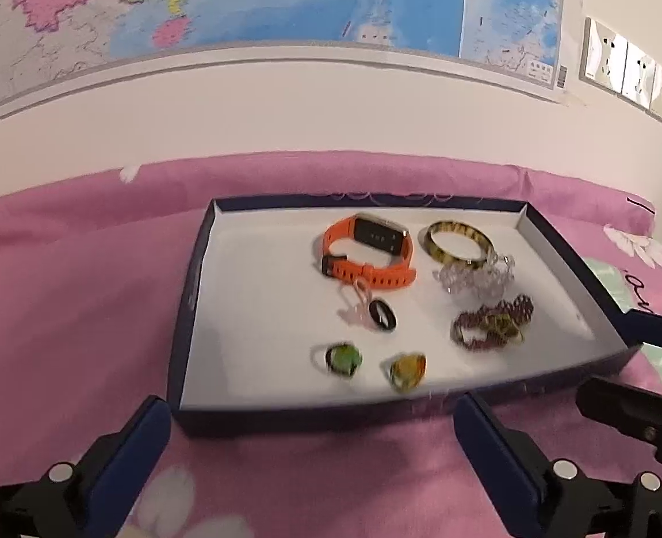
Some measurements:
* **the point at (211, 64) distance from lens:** 0.274 metres
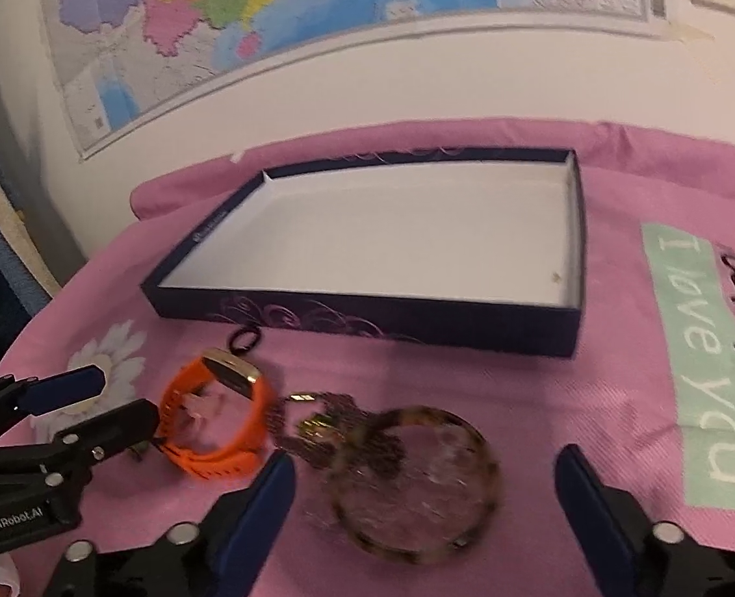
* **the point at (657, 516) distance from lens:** 0.095 metres
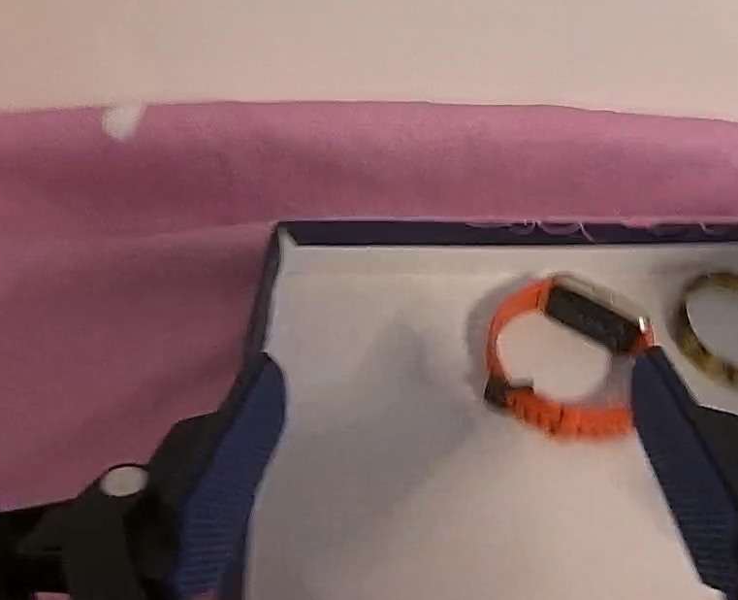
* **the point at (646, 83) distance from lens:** 0.273 metres
